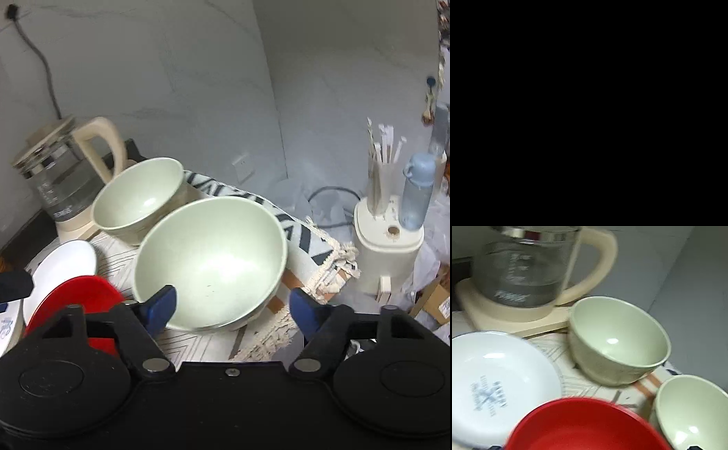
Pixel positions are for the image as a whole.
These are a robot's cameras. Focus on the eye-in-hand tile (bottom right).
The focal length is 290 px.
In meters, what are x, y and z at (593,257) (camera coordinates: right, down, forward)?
(0.008, -0.207, 0.730)

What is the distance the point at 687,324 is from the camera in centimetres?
105.4

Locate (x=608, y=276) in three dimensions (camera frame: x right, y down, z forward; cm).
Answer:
(5.3, -18.1, 83.1)

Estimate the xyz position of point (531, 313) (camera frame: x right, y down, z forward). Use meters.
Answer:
(-0.084, -0.037, 0.420)

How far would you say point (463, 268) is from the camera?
0.48m

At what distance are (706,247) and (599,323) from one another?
0.67m

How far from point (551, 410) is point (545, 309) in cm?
20.4

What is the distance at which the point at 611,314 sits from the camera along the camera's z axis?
1.524 feet

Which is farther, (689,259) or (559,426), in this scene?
(689,259)

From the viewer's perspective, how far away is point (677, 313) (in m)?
1.08

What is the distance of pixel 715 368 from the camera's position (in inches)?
39.23

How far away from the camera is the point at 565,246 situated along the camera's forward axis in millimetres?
385

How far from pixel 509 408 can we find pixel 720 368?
864 millimetres

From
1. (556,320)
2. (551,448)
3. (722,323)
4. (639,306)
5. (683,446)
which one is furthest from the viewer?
(639,306)

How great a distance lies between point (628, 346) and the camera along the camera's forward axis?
1.551 ft

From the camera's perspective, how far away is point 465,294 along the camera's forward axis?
43.7cm

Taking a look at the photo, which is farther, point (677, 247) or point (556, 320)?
point (677, 247)

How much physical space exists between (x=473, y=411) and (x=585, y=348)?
0.515ft

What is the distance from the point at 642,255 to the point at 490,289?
1.946 feet

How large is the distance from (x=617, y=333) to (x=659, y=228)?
19.65 inches

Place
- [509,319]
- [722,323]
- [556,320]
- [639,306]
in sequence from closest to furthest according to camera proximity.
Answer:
1. [509,319]
2. [556,320]
3. [722,323]
4. [639,306]

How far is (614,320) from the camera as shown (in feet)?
1.53

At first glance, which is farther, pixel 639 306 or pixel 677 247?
pixel 639 306
